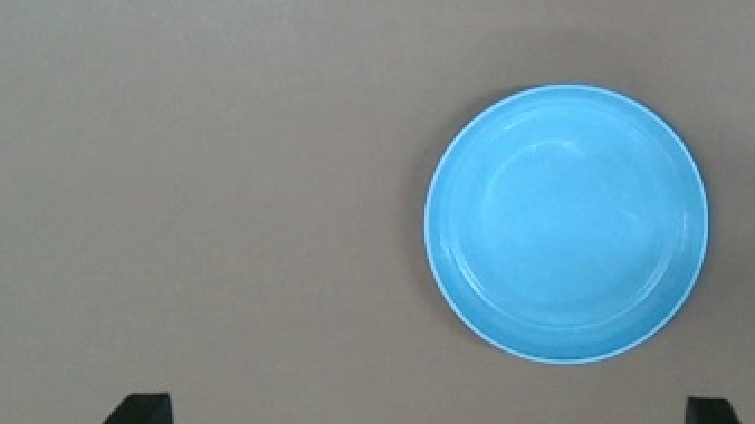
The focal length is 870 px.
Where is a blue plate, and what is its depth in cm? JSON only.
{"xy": [568, 206], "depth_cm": 62.7}
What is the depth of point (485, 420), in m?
0.65
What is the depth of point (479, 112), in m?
0.63
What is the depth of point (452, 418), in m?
0.65
